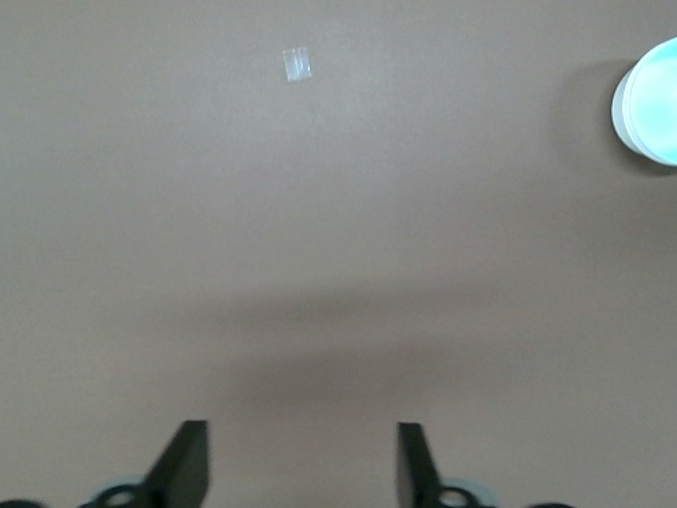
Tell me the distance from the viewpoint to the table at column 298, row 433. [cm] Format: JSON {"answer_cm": 60}
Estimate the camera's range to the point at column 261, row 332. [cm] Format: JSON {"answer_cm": 58}
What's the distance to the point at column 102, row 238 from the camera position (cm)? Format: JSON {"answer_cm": 56}
